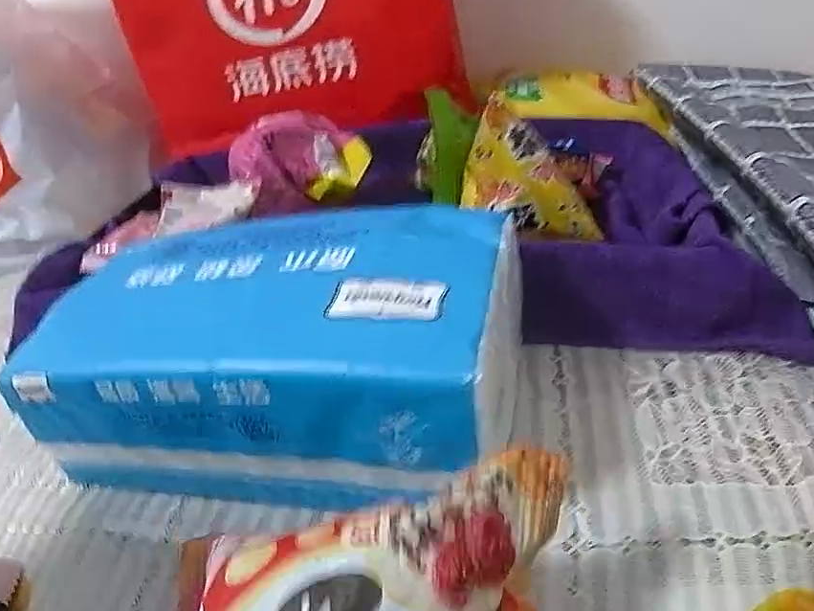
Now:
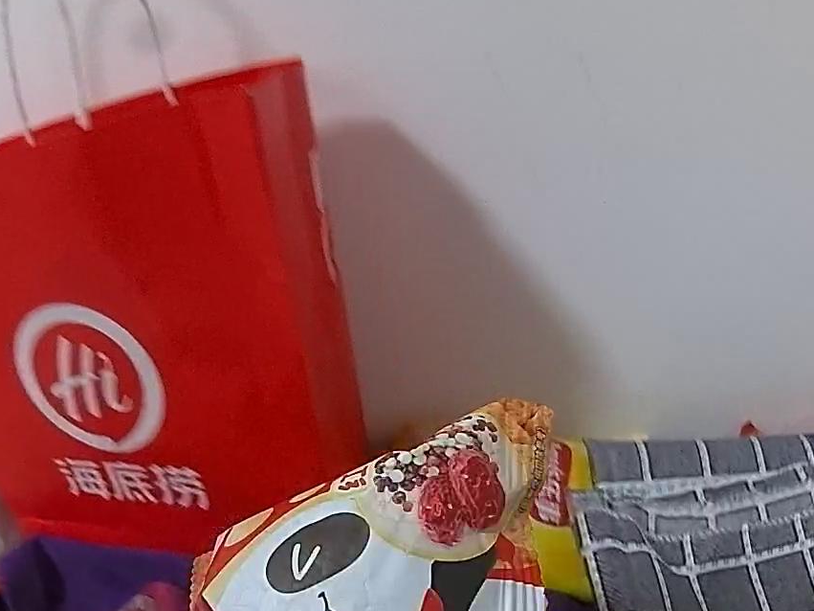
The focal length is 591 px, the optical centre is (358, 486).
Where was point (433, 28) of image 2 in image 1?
out of view
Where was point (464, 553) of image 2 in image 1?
moved
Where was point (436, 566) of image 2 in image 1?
moved
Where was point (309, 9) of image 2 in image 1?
out of view
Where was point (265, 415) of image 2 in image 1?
out of view
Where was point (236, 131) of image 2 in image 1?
out of view
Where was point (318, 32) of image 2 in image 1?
out of view
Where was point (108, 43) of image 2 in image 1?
out of view
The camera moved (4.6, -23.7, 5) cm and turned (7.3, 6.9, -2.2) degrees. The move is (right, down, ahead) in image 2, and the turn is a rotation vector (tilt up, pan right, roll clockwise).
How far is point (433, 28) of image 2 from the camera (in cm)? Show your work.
Same point in image 1: out of view, so can't triangulate
Depth by eye ≈ 22.4 cm
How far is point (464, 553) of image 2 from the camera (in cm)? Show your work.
Same point in image 1: it moved, so can't triangulate
Depth by eye ≈ 8.6 cm
